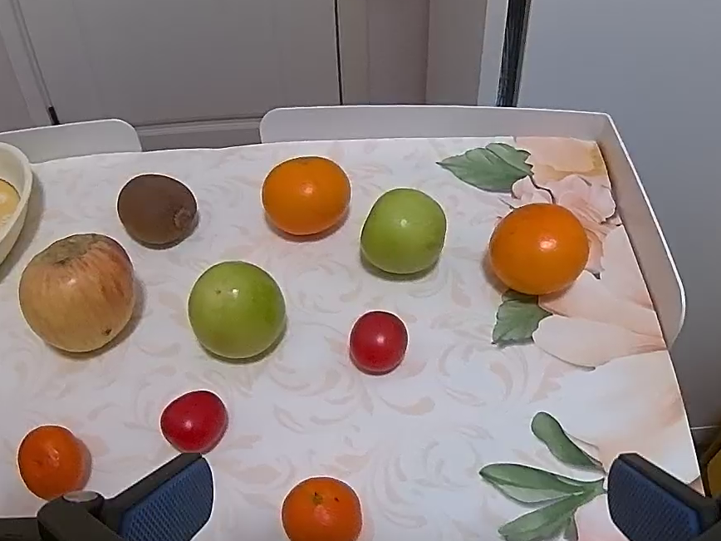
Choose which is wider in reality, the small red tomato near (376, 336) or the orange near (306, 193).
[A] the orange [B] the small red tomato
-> A
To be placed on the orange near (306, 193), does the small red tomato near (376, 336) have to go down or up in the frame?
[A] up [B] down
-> A
